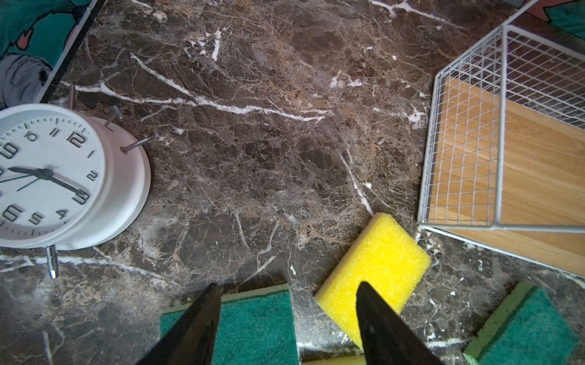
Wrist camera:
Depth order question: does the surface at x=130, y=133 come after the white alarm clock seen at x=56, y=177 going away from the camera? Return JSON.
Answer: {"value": true}
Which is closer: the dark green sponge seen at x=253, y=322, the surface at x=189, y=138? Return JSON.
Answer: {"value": "dark green sponge seen at x=253, y=322"}
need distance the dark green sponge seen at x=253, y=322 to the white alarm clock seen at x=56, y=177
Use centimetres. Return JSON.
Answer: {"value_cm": 19.6}
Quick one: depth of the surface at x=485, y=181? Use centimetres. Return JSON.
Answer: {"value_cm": 25.6}
